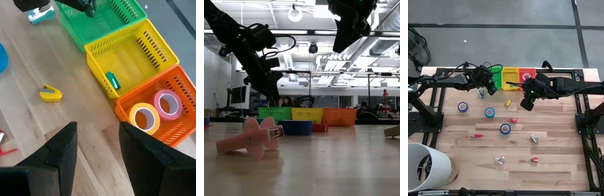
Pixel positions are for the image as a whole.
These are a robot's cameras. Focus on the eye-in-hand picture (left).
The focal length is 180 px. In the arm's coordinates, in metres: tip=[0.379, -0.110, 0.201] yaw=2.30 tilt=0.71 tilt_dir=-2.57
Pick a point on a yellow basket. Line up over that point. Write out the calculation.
Yellow basket: at (135, 51)
Spot straight below the gripper: (74, 149)
Offset right in the image ≈ 0.129 m
Offset up in the image ≈ 0.206 m
Image right, in the arm's axes = (cos(yaw), sin(yaw)) = (cos(2.30), sin(2.30)) = (-0.666, 0.746)
Image up, in the arm's axes = (-sin(yaw), cos(yaw)) = (-0.746, -0.666)
Move = offset right × image right + offset up × image up = 0.129 × (-0.666, 0.746) + 0.206 × (-0.746, -0.666) = (-0.240, -0.041) m
New position = tip + move = (0.379, -0.110) + (-0.240, -0.041) = (0.139, -0.151) m
Distance to move = √((-0.240)² + (-0.041)²) = 0.243 m
Lined up to begin with (within 0.02 m)? 0.243 ≥ 0.02, so no
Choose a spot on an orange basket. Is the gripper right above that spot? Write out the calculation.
Orange basket: at (189, 93)
Spot straight below the gripper: (74, 149)
Offset right in the image ≈ 0.212 m
Offset up in the image ≈ 0.101 m
Image right, in the arm's axes = (cos(yaw), sin(yaw)) = (cos(2.30), sin(2.30)) = (-0.666, 0.746)
Image up, in the arm's axes = (-sin(yaw), cos(yaw)) = (-0.746, -0.666)
Move = offset right × image right + offset up × image up = 0.212 × (-0.666, 0.746) + 0.101 × (-0.746, -0.666) = (-0.217, 0.091) m
New position = tip + move = (0.379, -0.110) + (-0.217, 0.091) = (0.162, -0.019) m
Distance to move = √((-0.217)² + 0.091²) = 0.235 m
Lined up (within 0.02 m)? 0.235 ≥ 0.02, so no
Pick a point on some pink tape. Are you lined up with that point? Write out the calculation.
Pink tape: at (167, 103)
Spot straight below the gripper: (74, 149)
Offset right in the image ≈ 0.184 m
Offset up in the image ≈ 0.089 m
Image right, in the arm's axes = (cos(yaw), sin(yaw)) = (cos(2.30), sin(2.30)) = (-0.666, 0.746)
Image up, in the arm's axes = (-sin(yaw), cos(yaw)) = (-0.746, -0.666)
Move = offset right × image right + offset up × image up = 0.184 × (-0.666, 0.746) + 0.089 × (-0.746, -0.666) = (-0.189, 0.078) m
New position = tip + move = (0.379, -0.110) + (-0.189, 0.078) = (0.190, -0.032) m
Distance to move = √((-0.189)² + 0.078²) = 0.204 m
Lined up (within 0.02 m)? 0.204 ≥ 0.02, so no
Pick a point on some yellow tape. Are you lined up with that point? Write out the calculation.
Yellow tape: at (141, 118)
Spot straight below the gripper: (74, 149)
Offset right in the image ≈ 0.128 m
Offset up in the image ≈ 0.059 m
Image right, in the arm's axes = (cos(yaw), sin(yaw)) = (cos(2.30), sin(2.30)) = (-0.666, 0.746)
Image up, in the arm's axes = (-sin(yaw), cos(yaw)) = (-0.746, -0.666)
Move = offset right × image right + offset up × image up = 0.128 × (-0.666, 0.746) + 0.059 × (-0.746, -0.666) = (-0.129, 0.056) m
New position = tip + move = (0.379, -0.110) + (-0.129, 0.056) = (0.250, -0.054) m
Distance to move = √((-0.129)² + 0.056²) = 0.141 m
Lined up (within 0.02 m)? 0.141 ≥ 0.02, so no
